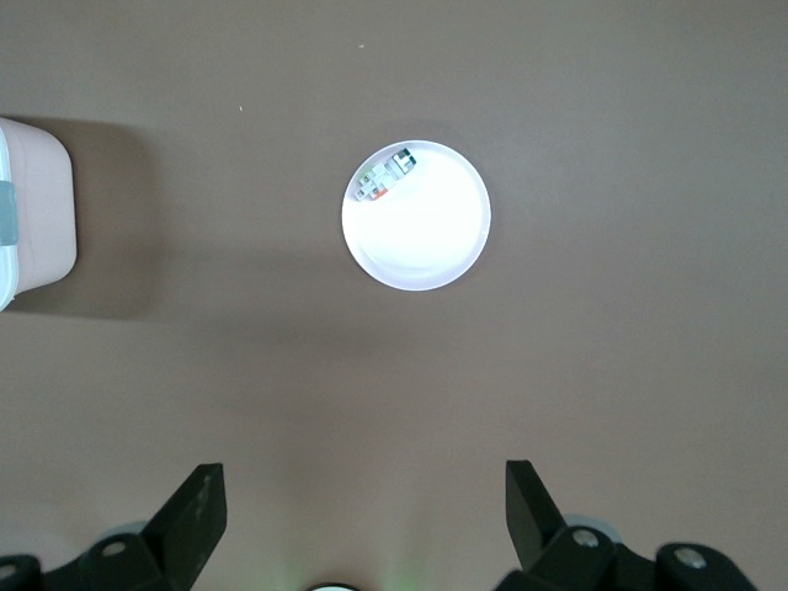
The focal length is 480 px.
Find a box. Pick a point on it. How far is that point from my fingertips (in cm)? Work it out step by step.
Where the fingertips would meet: at (365, 470), depth ≈ 16.4 cm
Box: at (31, 209), depth ≈ 52.5 cm
Forward = object depth - fingertip depth = 52.5 - 16.4 = 36.1 cm
Right of the fingertips ≈ -39.6 cm
Down from the fingertips ≈ -15.7 cm
Total distance = √(forward² + right² + down²) = √(36.1² + (-39.6)² + (-15.7)²) = 55.8 cm
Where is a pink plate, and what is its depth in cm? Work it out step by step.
Position in the image: (431, 246)
Edges: (416, 140), (416, 291)
Apparent span = 291 - 140 = 151 px
Actual span ≈ 18.6 cm
Distance from the camera = focal length · actual span / apparent span = 480 · 18.6 / 151 = 59.1 cm
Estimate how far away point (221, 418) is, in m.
0.672
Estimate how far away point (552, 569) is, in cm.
9.3
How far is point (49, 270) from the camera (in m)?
0.573
